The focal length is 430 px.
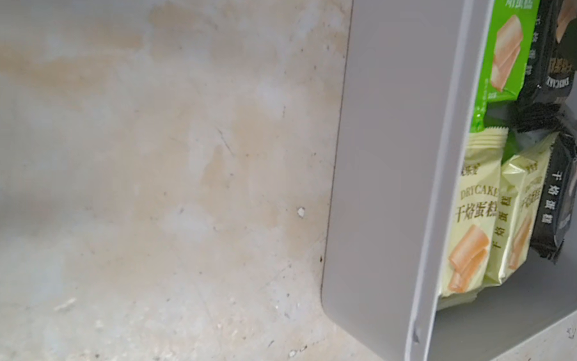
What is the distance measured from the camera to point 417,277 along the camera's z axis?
0.15m

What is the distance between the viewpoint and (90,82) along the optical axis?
0.12m

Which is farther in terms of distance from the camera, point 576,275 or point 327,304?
point 576,275

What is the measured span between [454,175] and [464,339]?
0.10 metres

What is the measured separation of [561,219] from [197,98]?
0.714ft

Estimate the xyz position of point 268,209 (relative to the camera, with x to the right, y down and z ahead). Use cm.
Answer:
(-0.7, 1.1, 16.8)

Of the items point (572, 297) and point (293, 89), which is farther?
point (572, 297)

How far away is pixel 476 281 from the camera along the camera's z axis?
209mm

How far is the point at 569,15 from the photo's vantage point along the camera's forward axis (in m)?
0.22

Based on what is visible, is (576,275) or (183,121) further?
(576,275)

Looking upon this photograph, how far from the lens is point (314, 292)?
0.19 meters

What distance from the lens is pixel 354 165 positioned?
172 millimetres

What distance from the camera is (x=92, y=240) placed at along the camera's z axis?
0.13 metres

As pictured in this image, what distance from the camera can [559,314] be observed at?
23.2cm

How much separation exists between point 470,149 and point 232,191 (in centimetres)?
10.8

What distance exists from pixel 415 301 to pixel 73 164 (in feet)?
0.39

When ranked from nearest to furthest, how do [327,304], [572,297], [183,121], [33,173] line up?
[33,173] → [183,121] → [327,304] → [572,297]

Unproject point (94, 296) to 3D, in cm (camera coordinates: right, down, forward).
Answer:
(-6.1, 3.4, 13.7)

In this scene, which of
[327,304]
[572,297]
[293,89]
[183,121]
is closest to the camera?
[183,121]

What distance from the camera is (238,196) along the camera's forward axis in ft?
0.52

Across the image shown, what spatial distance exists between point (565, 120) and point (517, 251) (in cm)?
7.5

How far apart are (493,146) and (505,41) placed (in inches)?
1.76

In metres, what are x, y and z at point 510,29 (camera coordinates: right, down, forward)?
(0.101, -0.064, 0.193)
